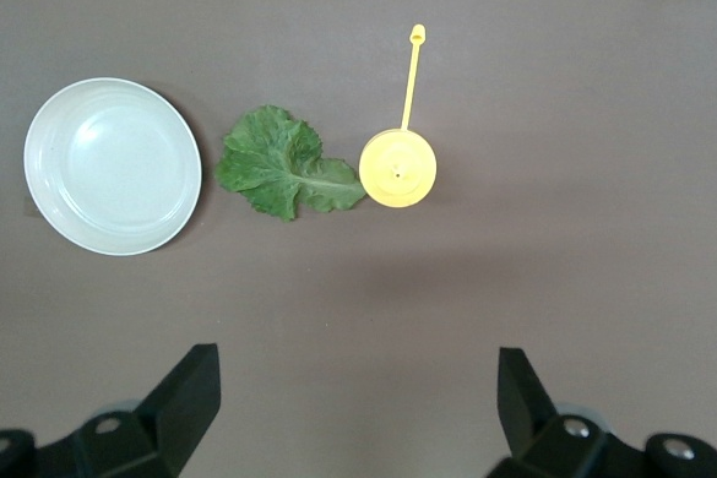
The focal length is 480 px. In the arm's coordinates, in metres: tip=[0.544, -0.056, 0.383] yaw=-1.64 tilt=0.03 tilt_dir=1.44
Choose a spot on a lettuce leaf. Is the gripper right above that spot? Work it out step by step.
Lettuce leaf: at (273, 164)
Spot straight below the gripper: (391, 199)
Error right in the image ~ -0.129 m
Error up in the image ~ 0.043 m
Image right, in the arm's axes = (cos(yaw), sin(yaw)) = (cos(-1.64), sin(-1.64)) = (-0.069, -0.998)
Image up, in the arm's axes = (-sin(yaw), cos(yaw)) = (0.998, -0.069)
Move = error right * image right + error up * image up = -0.129 * (-0.069, -0.998) + 0.043 * (0.998, -0.069) = (0.052, 0.126) m
Goal = tip + move = (0.544, -0.056) + (0.052, 0.126) = (0.596, 0.070) m
Distance to move = sqrt(0.052**2 + 0.126**2) = 0.136 m
Lined up (within 0.02 m)? 0.136 >= 0.02, so no
